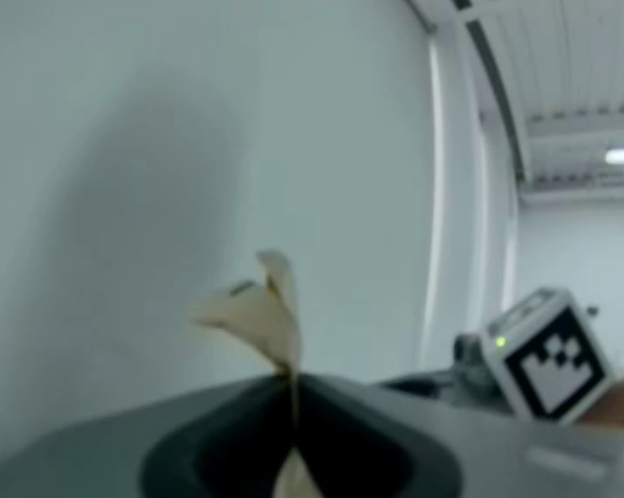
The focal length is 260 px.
(1) What's the range from the camera to point [158, 18]?
Options: 11 inches | 16 inches
Solution: 11 inches
(2) Which is nearer to us in this shot, point [401, 212] or point [110, 124]?
Options: point [401, 212] | point [110, 124]
Solution: point [110, 124]
(3) Could you estimate how far point [187, 14] is from the camera?
Options: 13 inches | 8 inches
Solution: 13 inches
(4) What's the camera depth reading for point [109, 116]?
Options: 36 inches | 68 inches | 10 inches | 19 inches
Solution: 10 inches
